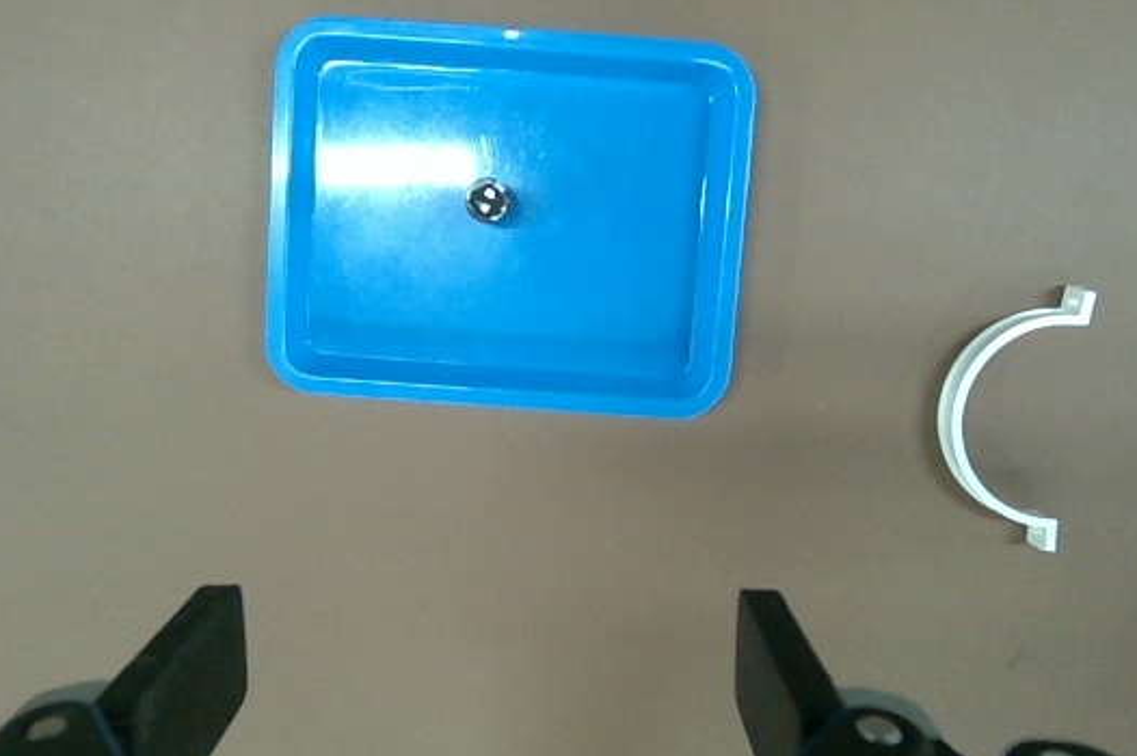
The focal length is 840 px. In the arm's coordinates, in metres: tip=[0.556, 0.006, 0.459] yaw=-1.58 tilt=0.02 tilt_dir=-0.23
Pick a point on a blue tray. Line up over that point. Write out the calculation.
Blue tray: pixel (509, 208)
Going straight down, the gripper lands at: (527, 361)
Gap right in the picture ≈ -0.009 m
Gap up in the picture ≈ 0.110 m
Picture right, in the arm's axes = (cos(yaw), sin(yaw)) = (cos(-1.58), sin(-1.58)) = (-0.009, -1.000)
Picture up, in the arm's axes = (-sin(yaw), cos(yaw)) = (1.000, -0.009)
Move = gap right × picture right + gap up × picture up = -0.009 × (-0.009, -1.000) + 0.110 × (1.000, -0.009) = (0.110, 0.008) m
Target = tip + move = (0.556, 0.006) + (0.110, 0.008) = (0.666, 0.014) m
Length of the move = √(0.110² + 0.008²) = 0.110 m
Lined up already (within 0.02 m)? 0.110 ≥ 0.02, so no
